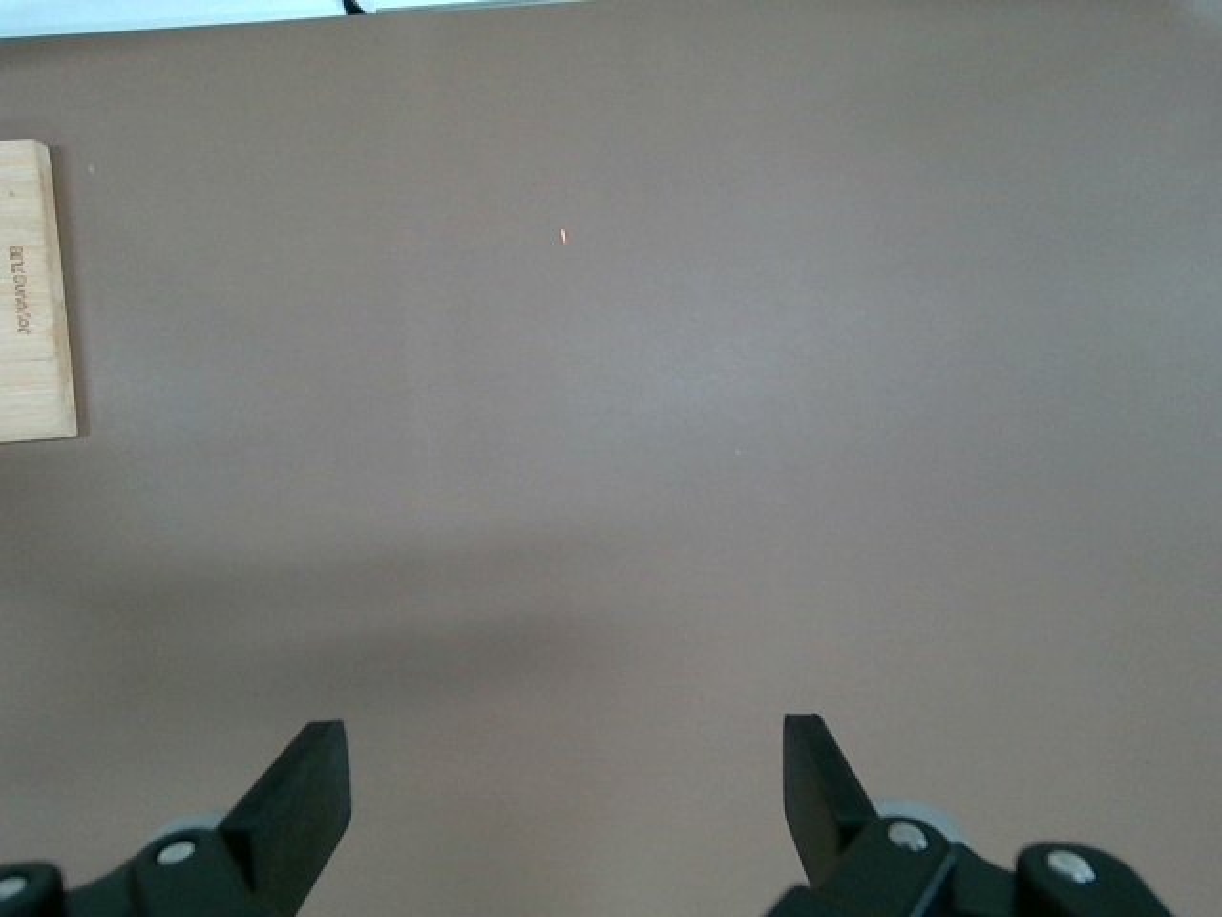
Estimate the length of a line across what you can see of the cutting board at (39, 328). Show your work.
Real size ≈ 24.1 cm
Endpoints: (39, 142), (39, 440)
Size in pixels = 440 − 142 = 298 px
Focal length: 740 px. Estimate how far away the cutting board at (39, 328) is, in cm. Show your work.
Distance from the camera = focal length × real size ÷ size in pixels = 740 × 24.1 ÷ 298 = 59.8 cm
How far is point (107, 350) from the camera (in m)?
0.606
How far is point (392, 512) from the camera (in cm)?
61.4
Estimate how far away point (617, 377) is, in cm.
61.4
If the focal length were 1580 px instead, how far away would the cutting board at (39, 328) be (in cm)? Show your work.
Distance from the camera = focal length × real size ÷ size in pixels = 1580 × 24.1 ÷ 298 = 127.8 cm
